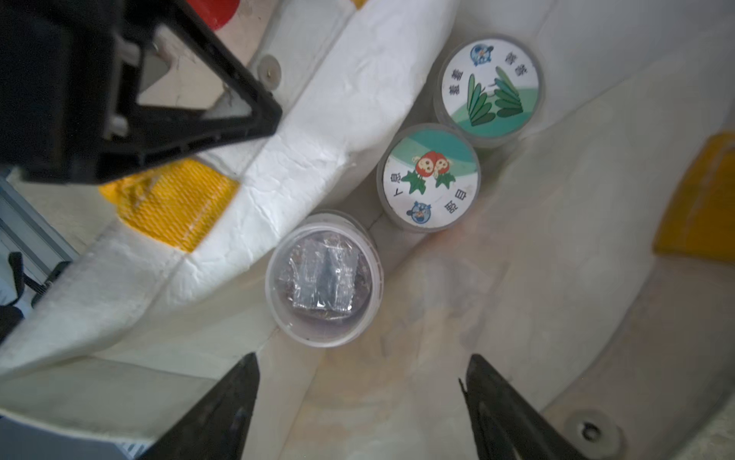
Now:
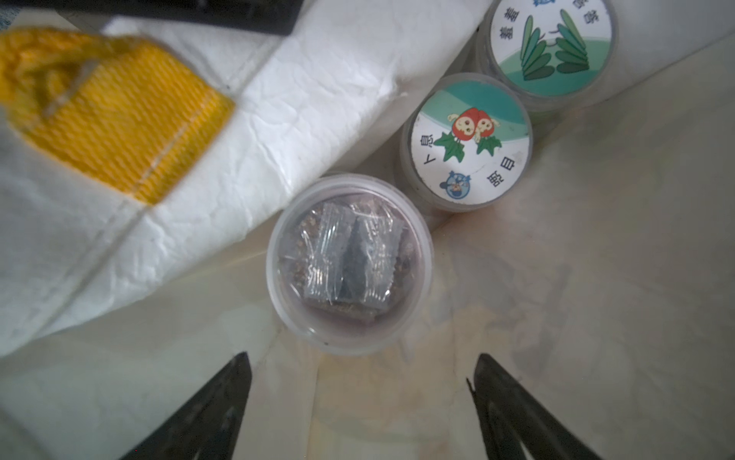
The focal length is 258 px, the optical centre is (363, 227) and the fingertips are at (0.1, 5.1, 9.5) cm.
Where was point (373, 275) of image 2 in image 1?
[341, 289]
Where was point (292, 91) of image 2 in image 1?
[277, 168]
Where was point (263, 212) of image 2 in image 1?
[260, 251]
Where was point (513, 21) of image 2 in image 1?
[459, 80]
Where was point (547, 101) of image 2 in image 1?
[493, 139]
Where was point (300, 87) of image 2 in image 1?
[282, 165]
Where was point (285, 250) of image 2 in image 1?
[278, 274]
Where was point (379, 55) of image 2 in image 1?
[336, 140]
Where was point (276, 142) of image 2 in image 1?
[267, 204]
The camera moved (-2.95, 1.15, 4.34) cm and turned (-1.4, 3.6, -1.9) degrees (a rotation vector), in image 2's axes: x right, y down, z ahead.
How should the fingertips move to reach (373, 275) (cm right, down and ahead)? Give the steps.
In image 1: (341, 289)
Lens distortion: small
Without the rotation = (341, 289) rotated by (1.4, -3.6, 1.9) degrees = (323, 282)
Parallax in x = 323 - 373 = -50 px
Pixels from centre = 323 - 363 = -40 px
Depth = (focal length * move right - pixels from centre * move ahead) / parallax = (258 * (-2.95) - (-40) * 4.34) / (-50) = (-761.1 - (-173.6)) / (-50) = -587.5 / (-50) = 11.8 cm
Right of the camera ~ 0.5 cm
Down from the camera ~ 2.0 cm
Offset = (right, down, depth) - fingertips = (0.5, 2.0, 11.8) - (0.1, 5.1, 9.5) = (0.4, -3.1, 2.3) cm
Between the fingers? no
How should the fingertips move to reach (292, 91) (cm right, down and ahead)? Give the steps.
In image 1: (277, 168)
Lens distortion: small
Without the rotation = (277, 168) rotated by (1.4, -3.6, 1.9) degrees = (260, 157)
Parallax in y = 157 - 91 = 66 px
Pixels from centre = 157 - 227 = -70 px
Depth = (focal length * move down - pixels from centre * move ahead) / parallax = (258 * 1.15 - (-70) * 4.34) / 66 = (296.7 - (-303.8)) / 66 = 600.5 / 66 = 9.1 cm
Right of the camera ~ -2.5 cm
Down from the camera ~ -4.5 cm
Offset = (right, down, depth) - fingertips = (-2.5, -4.5, 9.1) - (0.1, 5.1, 9.5) = (-2.6, -9.6, -0.4) cm
Between the fingers? no
